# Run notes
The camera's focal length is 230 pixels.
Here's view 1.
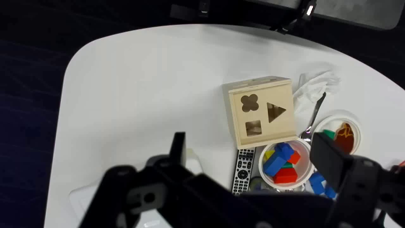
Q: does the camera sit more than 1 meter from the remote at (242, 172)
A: no
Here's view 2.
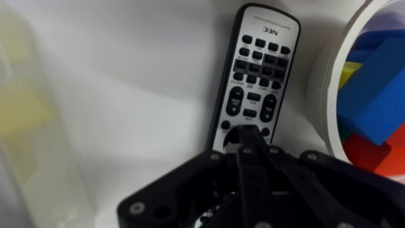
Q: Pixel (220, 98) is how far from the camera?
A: 0.169 meters
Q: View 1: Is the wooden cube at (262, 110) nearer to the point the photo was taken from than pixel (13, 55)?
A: yes
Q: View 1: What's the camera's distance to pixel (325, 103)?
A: 0.662 meters
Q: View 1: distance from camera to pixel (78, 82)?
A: 0.630 meters
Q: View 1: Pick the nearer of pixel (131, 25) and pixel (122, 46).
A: pixel (122, 46)
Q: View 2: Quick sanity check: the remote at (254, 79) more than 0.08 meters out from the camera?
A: yes
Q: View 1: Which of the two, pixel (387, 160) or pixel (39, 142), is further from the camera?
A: pixel (39, 142)
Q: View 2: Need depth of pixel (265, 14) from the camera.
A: 0.161 meters
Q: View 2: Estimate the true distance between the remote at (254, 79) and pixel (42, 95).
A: 0.146 meters
